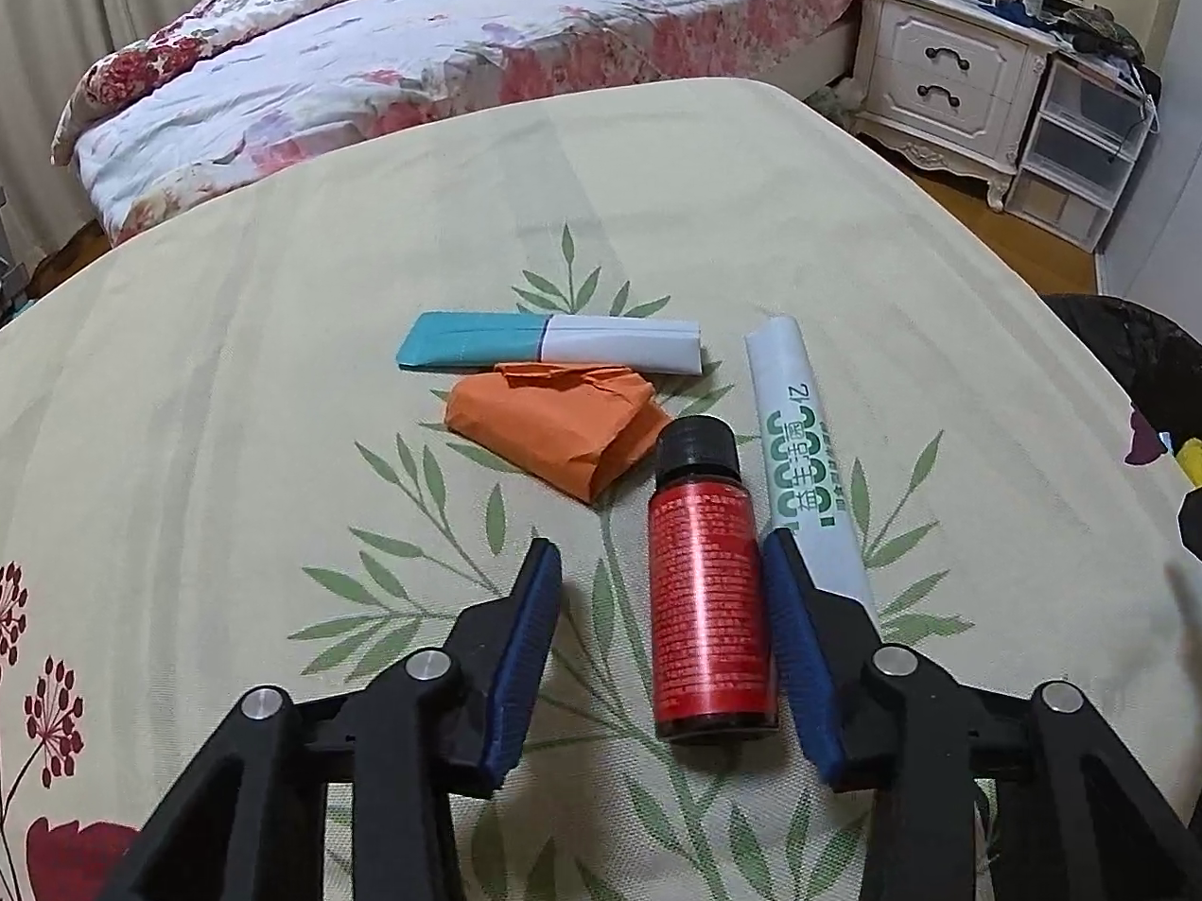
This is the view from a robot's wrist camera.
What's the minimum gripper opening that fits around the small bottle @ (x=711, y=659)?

Approximately 2.1 centimetres

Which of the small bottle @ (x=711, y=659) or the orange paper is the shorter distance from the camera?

The small bottle

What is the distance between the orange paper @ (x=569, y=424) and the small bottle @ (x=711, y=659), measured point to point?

Approximately 6.7 centimetres

